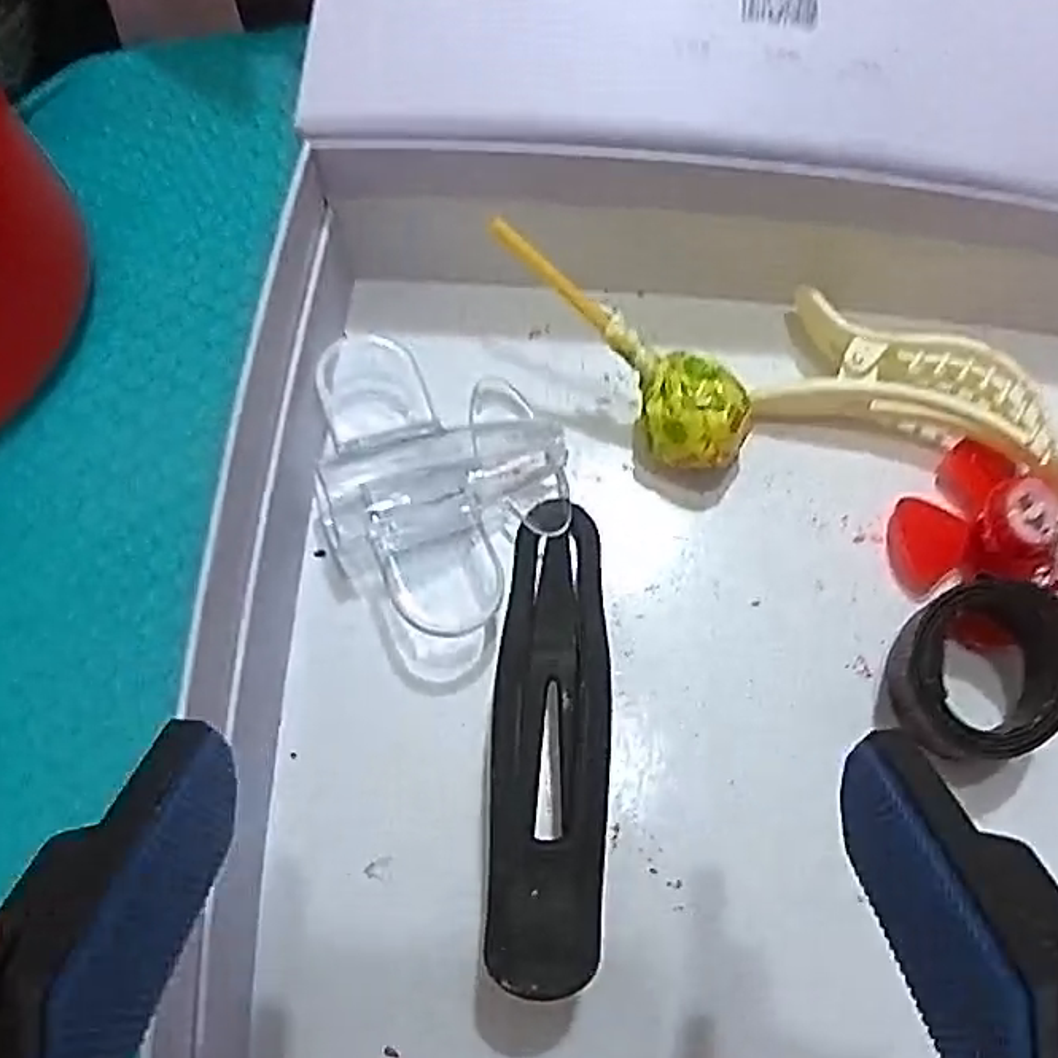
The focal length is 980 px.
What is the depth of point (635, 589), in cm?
22.7
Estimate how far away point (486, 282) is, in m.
0.26
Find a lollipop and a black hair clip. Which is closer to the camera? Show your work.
Lollipop: pixel (689, 409), depth ≈ 21.9 cm
Black hair clip: pixel (546, 767), depth ≈ 19.1 cm
Depths: 19.1 < 21.9
Closer to the camera: black hair clip
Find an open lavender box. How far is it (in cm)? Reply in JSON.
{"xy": [217, 656], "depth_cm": 17.7}
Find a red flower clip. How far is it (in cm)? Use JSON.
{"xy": [988, 521], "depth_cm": 21.0}
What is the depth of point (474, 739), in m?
0.21
